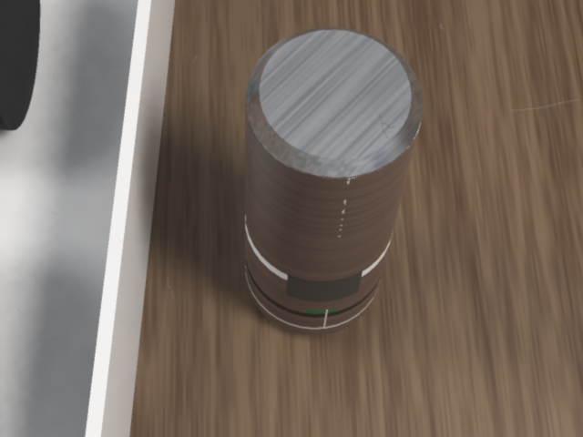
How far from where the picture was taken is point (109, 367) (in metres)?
0.370

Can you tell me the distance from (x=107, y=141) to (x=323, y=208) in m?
0.160

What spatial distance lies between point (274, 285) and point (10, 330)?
10.7 cm

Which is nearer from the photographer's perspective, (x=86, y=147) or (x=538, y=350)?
(x=538, y=350)

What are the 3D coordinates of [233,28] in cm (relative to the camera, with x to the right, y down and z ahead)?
(-2.6, -8.4, 51.8)

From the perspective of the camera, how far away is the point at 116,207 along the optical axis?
0.392 meters

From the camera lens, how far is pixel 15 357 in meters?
0.443

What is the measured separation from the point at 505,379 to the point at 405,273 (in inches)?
2.23

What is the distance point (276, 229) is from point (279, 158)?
46 millimetres

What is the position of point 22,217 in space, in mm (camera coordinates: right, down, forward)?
(-108, -1, 469)

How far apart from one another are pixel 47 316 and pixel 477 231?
17.4cm

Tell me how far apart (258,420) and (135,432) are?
46 mm

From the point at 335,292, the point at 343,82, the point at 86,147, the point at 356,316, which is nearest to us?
the point at 343,82

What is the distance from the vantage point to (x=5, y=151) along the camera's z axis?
1.583 feet

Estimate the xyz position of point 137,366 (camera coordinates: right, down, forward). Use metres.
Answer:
(-0.059, 0.056, 0.446)

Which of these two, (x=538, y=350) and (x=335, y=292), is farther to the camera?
(x=538, y=350)

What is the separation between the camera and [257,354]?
17.72 inches

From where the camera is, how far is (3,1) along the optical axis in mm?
435

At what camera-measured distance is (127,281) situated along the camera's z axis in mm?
405

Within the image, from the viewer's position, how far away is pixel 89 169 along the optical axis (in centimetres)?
48.0

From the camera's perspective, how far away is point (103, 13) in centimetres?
51.6

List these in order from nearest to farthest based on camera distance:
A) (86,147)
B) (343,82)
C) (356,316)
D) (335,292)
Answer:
1. (343,82)
2. (335,292)
3. (356,316)
4. (86,147)
